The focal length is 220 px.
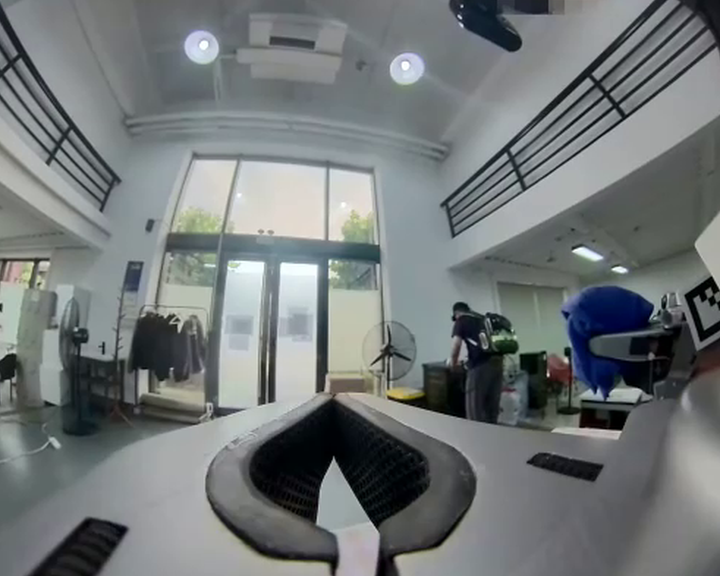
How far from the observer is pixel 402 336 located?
9.688 feet

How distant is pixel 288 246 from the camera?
3201mm

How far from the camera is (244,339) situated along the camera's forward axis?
2.778m

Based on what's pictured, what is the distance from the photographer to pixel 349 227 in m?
3.696

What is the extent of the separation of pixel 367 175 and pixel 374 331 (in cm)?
302.2

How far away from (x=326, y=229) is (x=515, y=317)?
402.7 cm

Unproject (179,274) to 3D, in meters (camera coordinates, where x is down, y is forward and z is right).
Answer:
(-0.193, 2.628, -2.627)

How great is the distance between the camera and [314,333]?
10.209 ft

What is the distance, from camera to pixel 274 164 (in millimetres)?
3548

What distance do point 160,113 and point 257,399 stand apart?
5.321m

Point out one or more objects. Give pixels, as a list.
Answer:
- cloth (604,309)

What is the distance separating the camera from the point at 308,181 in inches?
144.38

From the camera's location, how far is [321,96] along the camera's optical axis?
3.422m

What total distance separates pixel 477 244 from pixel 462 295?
97.2 cm

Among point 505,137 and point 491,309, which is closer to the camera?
point 505,137

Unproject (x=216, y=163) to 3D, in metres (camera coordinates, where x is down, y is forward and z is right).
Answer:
(-2.282, 3.178, -2.529)

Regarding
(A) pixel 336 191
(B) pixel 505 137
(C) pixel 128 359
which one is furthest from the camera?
(A) pixel 336 191
